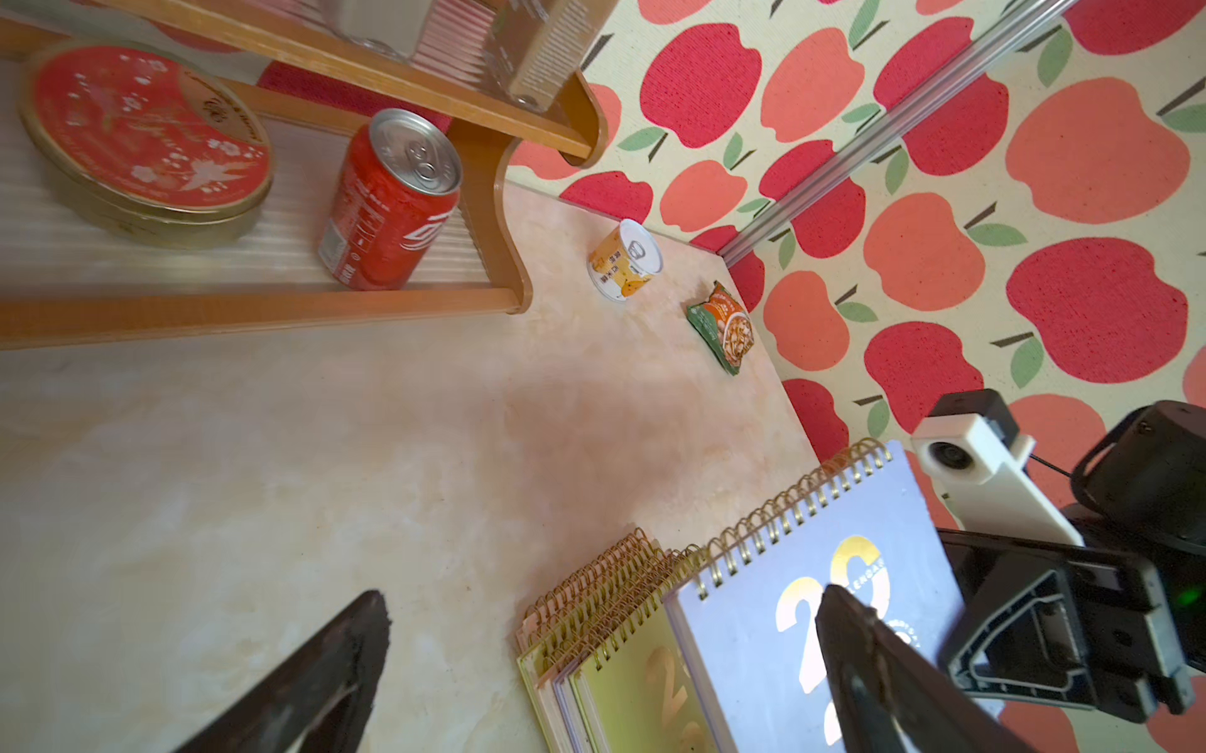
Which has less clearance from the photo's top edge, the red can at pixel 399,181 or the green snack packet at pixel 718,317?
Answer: the red can
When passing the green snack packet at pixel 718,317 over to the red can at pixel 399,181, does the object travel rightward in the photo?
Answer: no
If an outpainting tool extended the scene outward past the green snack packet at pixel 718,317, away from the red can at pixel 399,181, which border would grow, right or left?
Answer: right
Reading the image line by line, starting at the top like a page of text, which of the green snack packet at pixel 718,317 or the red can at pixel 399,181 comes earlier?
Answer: the red can
